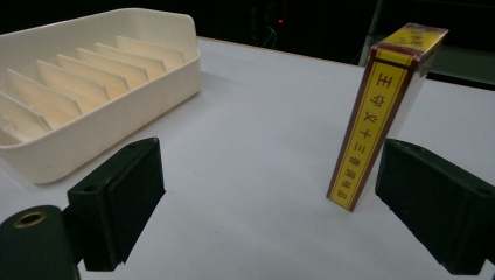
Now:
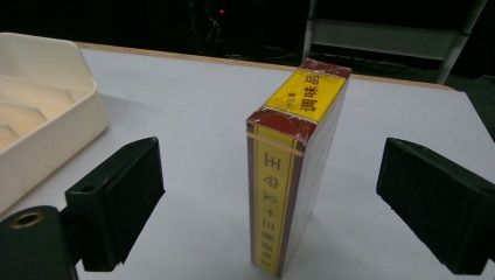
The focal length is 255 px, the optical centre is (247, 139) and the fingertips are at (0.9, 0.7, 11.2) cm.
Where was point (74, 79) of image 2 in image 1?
[182, 46]
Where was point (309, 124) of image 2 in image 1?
[420, 51]
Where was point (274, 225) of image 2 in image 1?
[366, 147]
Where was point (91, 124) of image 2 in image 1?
[191, 83]
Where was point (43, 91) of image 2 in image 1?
[162, 52]
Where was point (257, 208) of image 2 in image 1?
[354, 130]
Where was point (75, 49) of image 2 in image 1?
[191, 22]
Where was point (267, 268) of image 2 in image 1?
[342, 202]
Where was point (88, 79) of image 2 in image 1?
[194, 48]
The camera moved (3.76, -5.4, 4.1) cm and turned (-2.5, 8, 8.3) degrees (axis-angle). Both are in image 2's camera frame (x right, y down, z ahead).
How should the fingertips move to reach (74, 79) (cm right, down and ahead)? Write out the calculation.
Same point in image 1: (182, 46)
Lens distortion: small
With the camera's turn undone = (182, 46) rotated by (2.5, -8, -8.3) degrees = (126, 42)
Shift in x = 126 − 74 = 52 px
Pixels from centre = 126 − 247 = -121 px
Depth = (focal length × move right − pixels from centre × move ahead) / shift = (255 × 3.76 − (-121) × 4.1) / 52 = (958.8 − (-496.1)) / 52 = 1454.9 / 52 = 28.0 cm
Right of the camera ≈ -19.2 cm
Down from the camera ≈ -6.7 cm
Offset = (right, down, depth) − fingertips = (-19.2, -6.7, 28.0) − (0.9, 0.7, 11.2) = (-20.1, -7.4, 16.8) cm
Would the fingertips close on that exact spot? no
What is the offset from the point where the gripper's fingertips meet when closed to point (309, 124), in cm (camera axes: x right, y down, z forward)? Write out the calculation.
Same point in image 1: (420, 51)
Lens distortion: small
With the camera's turn undone = (420, 51) rotated by (2.5, -8, -8.3) degrees = (361, 25)
Shift in y = 25 − 124 = -99 px
Pixels from centre = 25 − 139 = -114 px
Depth = (focal length × move down − pixels from centre × move ahead) / shift = (255 × (-5.4) − (-114) × 4.1) / (-99) = (-1377 − (-467.4)) / (-99) = -909.6 / (-99) = 9.2 cm
Right of the camera = (x − centre x) × depth / focal length = (309 − 247) × 9.2 / 255 = 2.2 cm
Down from the camera = (y − centre y) × depth / focal length = (124 − 139) × 9.2 / 255 = -0.5 cm
Offset = (right, down, depth) − fingertips = (2.2, -0.5, 9.2) − (0.9, 0.7, 11.2) = (1.3, -1.2, -2.0) cm
Would the fingertips close on that exact spot? maybe
